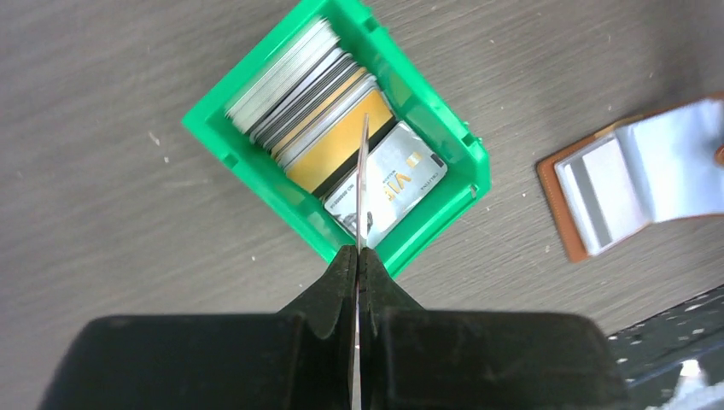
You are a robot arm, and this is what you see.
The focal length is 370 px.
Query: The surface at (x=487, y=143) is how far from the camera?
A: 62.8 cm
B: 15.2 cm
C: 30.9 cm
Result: C
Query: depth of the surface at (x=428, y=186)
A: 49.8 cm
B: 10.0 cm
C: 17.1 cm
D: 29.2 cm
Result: D
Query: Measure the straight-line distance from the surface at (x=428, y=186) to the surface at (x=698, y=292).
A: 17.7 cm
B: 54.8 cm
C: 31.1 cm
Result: C
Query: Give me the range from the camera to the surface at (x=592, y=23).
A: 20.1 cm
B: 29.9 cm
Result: B
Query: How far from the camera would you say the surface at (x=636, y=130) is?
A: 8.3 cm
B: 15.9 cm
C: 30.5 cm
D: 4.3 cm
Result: C
